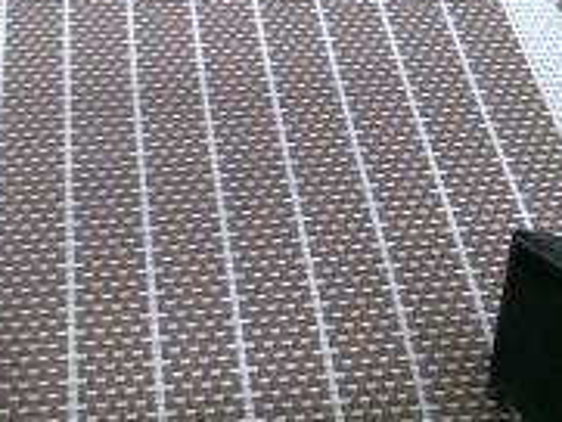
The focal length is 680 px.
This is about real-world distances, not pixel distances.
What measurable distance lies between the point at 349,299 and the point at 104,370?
0.040 meters

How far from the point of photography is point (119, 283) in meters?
0.104

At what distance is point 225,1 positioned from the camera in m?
0.139

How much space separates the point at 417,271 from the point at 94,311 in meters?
0.052

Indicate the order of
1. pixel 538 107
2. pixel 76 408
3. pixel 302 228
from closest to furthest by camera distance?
1. pixel 76 408
2. pixel 302 228
3. pixel 538 107

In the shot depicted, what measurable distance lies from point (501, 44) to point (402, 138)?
0.033m

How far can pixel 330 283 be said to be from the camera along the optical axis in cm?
11.0

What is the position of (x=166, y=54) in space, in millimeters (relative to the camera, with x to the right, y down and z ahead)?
(-23, -30, 130)

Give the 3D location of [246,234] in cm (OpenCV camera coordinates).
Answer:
(-0.6, 0.4, 11.2)

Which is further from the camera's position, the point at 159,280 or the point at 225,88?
the point at 225,88

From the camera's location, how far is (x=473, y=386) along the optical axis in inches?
4.13

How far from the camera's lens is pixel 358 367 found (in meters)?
0.103

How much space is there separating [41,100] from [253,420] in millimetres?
69

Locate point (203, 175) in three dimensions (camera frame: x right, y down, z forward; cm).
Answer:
(-1.4, -0.6, 11.7)

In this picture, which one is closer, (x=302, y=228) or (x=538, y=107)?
(x=302, y=228)

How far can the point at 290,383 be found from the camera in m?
0.100

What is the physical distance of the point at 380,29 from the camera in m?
0.140

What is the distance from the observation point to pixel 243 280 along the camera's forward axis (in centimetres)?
10.8

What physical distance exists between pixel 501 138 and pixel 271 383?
63mm

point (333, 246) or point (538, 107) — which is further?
point (538, 107)

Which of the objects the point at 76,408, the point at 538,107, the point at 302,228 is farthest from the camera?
the point at 538,107

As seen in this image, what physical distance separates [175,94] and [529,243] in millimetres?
67

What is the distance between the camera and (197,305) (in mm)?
104
